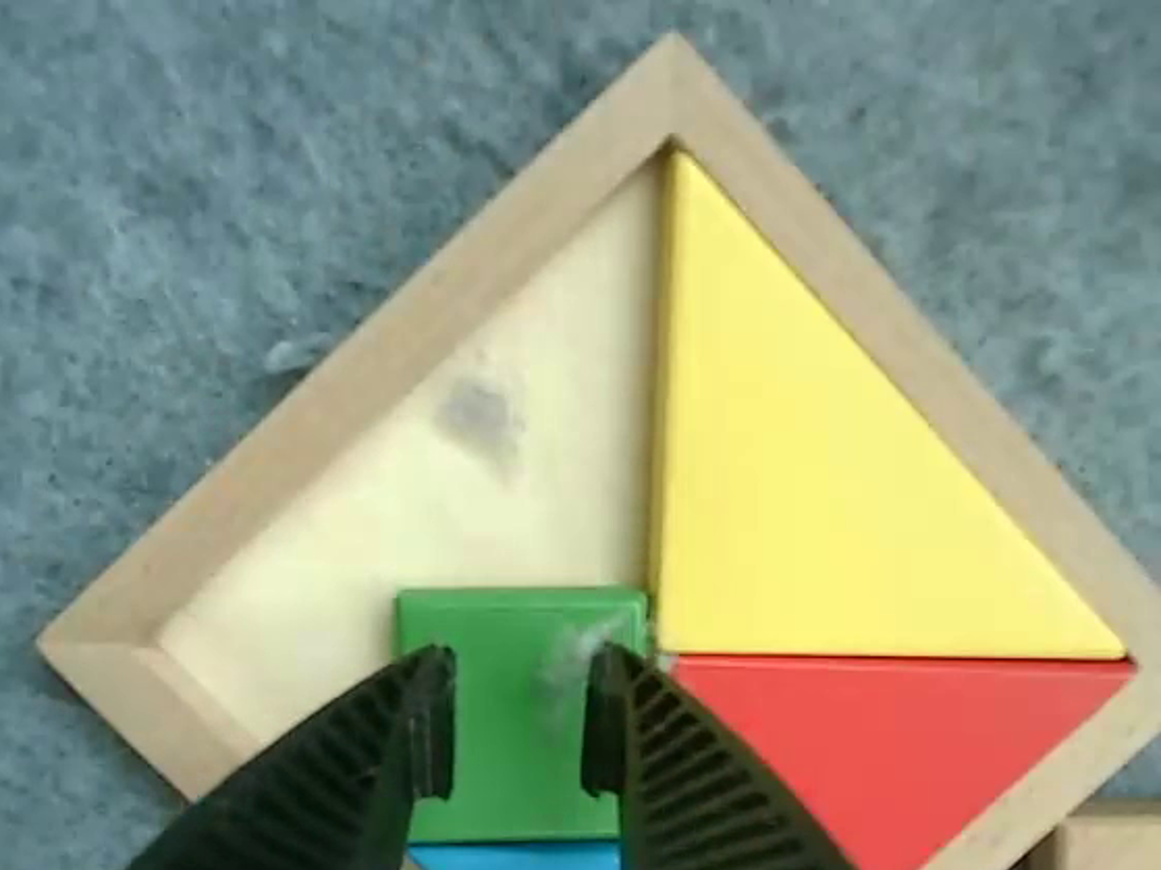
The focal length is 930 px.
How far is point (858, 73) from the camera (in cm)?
13.5
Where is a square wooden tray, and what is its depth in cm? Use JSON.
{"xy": [352, 364], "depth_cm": 12.6}
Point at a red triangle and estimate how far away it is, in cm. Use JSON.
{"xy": [852, 748], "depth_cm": 13.3}
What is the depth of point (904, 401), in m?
0.130
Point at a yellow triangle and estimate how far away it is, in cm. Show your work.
Location: (808, 476)
Edge pixels: (661, 617), (905, 399)
Size in the image = sqrt((905 - 661)^2 + (617 - 399)^2) = 327 px
Physical size ≈ 4.5 cm
Distance = focal length * physical size / size in the image = 930 * 4.5 / 327 = 12.8 cm
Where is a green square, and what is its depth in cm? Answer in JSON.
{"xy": [520, 644], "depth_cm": 13.1}
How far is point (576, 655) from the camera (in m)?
0.131
